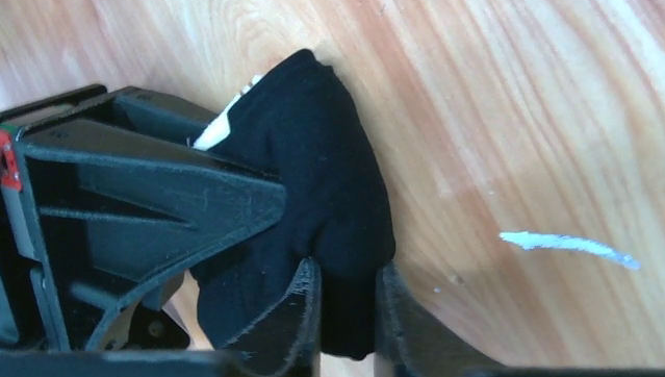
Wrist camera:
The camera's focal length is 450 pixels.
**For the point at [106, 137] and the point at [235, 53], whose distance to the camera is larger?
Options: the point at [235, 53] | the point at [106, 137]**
the point at [235, 53]

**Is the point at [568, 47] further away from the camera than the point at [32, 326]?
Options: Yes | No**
No

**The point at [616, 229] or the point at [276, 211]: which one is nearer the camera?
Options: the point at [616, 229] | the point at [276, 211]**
the point at [616, 229]

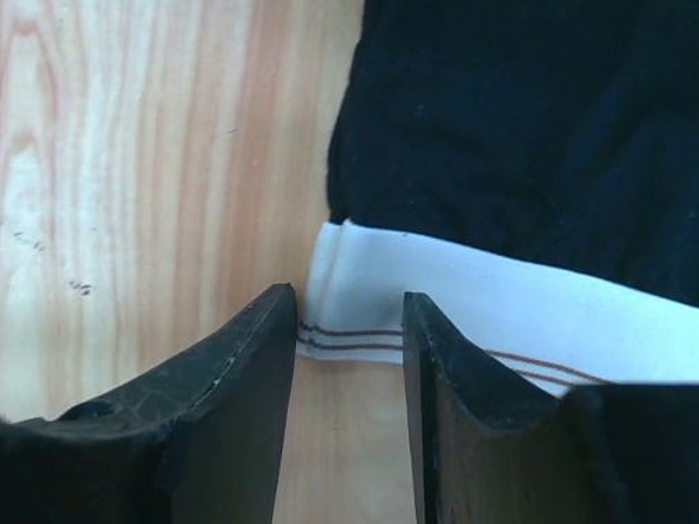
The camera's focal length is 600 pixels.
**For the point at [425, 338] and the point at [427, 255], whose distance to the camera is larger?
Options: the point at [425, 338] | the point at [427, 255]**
the point at [427, 255]

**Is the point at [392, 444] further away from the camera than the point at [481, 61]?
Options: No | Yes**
Yes

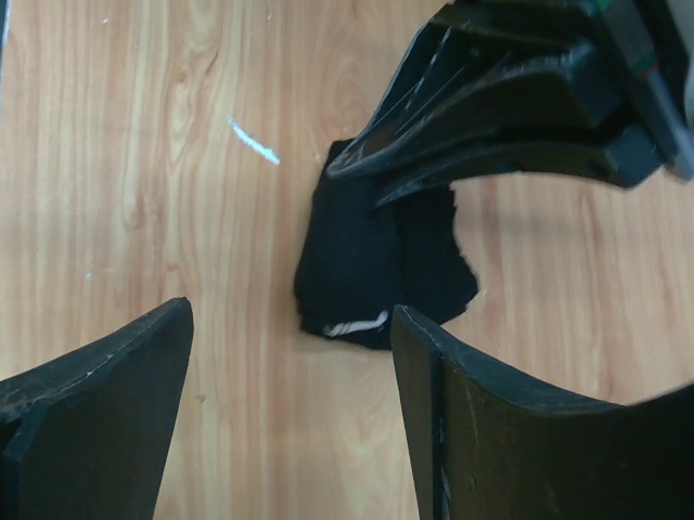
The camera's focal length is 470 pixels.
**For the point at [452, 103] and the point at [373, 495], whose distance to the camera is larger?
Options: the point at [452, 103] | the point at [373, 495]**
the point at [373, 495]

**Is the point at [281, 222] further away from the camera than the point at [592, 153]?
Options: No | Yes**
Yes

